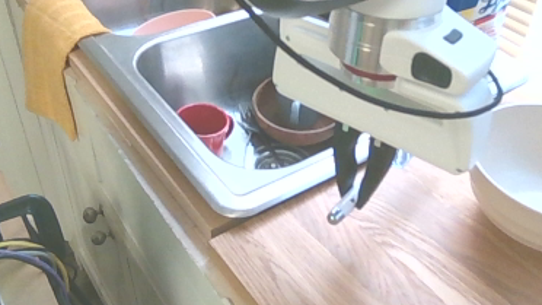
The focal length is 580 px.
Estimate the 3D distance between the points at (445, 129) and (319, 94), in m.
0.118
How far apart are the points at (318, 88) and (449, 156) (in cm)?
12.8
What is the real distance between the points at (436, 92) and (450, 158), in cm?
6.1
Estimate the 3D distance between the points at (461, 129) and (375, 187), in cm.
14.0
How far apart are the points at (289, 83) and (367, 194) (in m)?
0.128
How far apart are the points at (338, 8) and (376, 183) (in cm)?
22.1
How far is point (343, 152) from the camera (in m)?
0.545
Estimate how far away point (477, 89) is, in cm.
43.4
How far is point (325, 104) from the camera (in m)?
0.522
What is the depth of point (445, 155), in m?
0.459
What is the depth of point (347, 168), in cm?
55.0
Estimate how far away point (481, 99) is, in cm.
43.2
